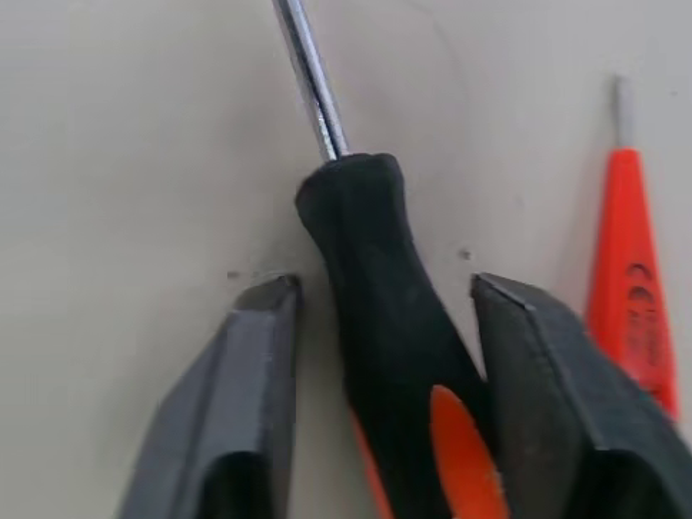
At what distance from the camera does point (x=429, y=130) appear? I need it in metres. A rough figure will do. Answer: about 0.11 metres
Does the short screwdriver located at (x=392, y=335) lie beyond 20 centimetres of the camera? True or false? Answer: false
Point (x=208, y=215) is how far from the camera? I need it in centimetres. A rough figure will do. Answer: about 10 centimetres
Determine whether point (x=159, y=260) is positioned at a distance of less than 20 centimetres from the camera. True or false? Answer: true
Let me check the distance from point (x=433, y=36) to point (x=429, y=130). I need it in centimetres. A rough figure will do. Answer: about 2 centimetres
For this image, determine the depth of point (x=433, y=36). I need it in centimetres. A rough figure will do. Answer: about 12 centimetres
